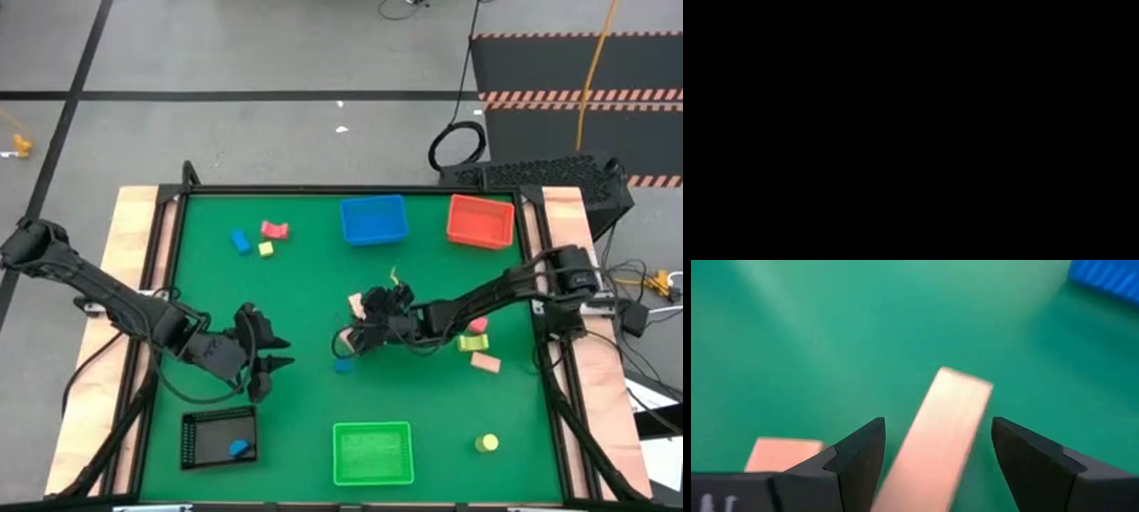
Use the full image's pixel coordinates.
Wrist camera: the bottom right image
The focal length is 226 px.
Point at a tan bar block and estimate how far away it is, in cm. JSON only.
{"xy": [936, 435], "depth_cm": 11.0}
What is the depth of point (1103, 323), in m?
0.16
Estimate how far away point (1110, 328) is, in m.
0.16
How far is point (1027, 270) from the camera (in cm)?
19.2
